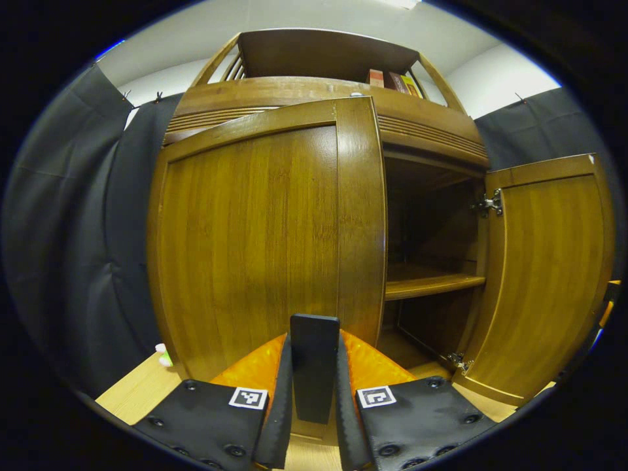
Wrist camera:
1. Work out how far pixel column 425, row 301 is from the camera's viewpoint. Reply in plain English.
The z-distance from the camera to pixel column 425, row 301 is 48.9 cm.
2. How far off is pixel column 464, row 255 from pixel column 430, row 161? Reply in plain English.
In the real scene, pixel column 430, row 161 and pixel column 464, row 255 are separated by 23.0 cm, point to point.
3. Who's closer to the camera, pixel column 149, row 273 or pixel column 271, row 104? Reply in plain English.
Looking at pixel column 149, row 273 and pixel column 271, row 104, the camera sits closer to pixel column 149, row 273.
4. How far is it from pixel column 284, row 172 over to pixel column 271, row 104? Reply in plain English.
Pixel column 284, row 172 and pixel column 271, row 104 sit about 18.1 cm from each other.
